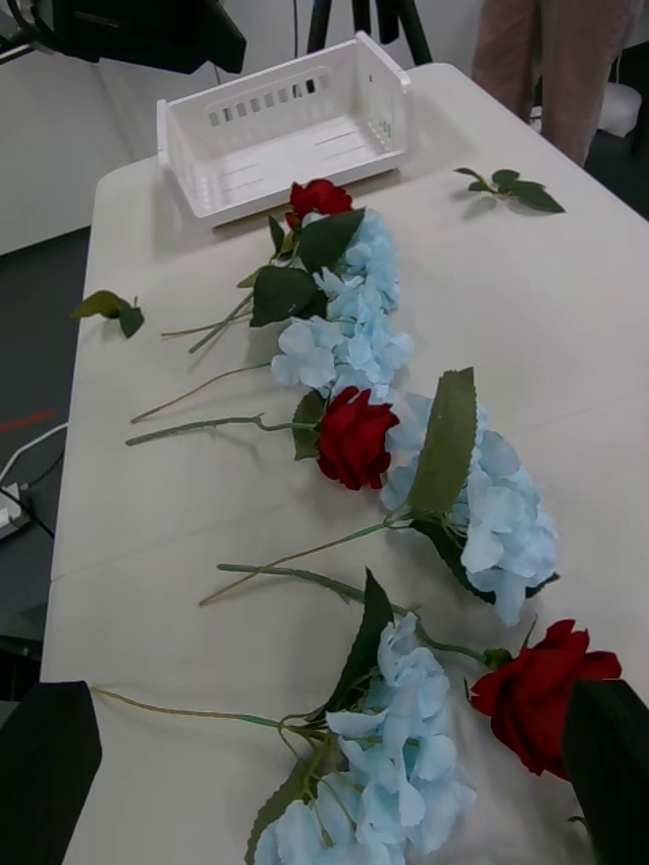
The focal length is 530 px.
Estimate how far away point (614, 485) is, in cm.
43.5
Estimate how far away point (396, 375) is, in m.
0.560
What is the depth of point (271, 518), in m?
0.488
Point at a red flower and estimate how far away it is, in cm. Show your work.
Position in the image: (542, 698)
Opposite edges: (506, 745), (604, 652)
Span in the image = sqrt((604 - 506)**2 + (745 - 652)**2) = 135 px
Physical span ~ 8.2 cm
Distance from the camera = focal length * physical span / span in the image = 530 * 8.2 / 135 = 32.2 cm
